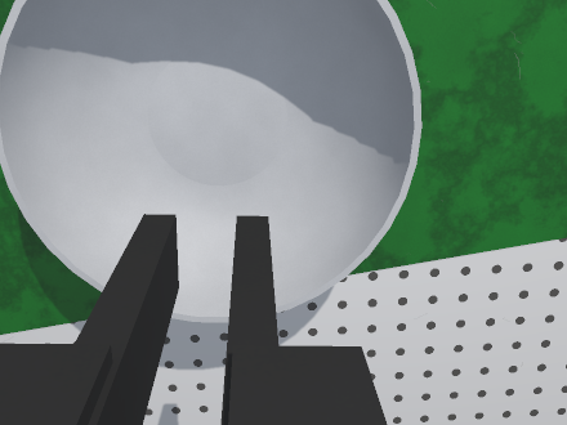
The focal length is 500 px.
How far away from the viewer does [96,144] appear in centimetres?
23.0

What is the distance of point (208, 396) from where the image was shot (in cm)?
30.1

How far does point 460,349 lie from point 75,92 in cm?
25.1

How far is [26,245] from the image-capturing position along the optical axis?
0.854ft

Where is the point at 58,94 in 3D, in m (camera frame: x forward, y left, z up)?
(0.211, 0.098, 0.051)

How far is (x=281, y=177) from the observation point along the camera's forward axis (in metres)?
0.25

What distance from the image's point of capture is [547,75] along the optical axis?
24.3cm

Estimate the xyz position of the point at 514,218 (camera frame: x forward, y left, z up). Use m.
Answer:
(0.268, -0.122, -0.003)

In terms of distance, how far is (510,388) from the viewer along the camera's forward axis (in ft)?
1.01

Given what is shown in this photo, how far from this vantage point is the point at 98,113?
0.746 feet

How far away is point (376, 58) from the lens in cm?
20.5

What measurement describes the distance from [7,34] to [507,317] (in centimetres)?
28.4

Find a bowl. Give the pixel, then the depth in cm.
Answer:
(206, 97), 23.4 cm
